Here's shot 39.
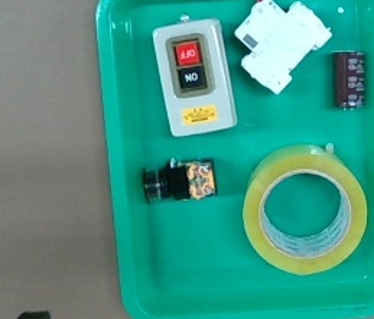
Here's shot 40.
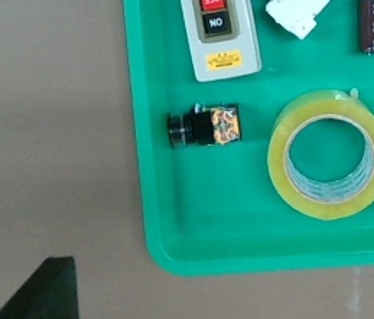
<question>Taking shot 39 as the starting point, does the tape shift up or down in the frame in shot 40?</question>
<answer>Up</answer>
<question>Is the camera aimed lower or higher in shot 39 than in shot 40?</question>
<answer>Higher</answer>
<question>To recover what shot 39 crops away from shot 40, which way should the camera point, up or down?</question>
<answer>Down</answer>
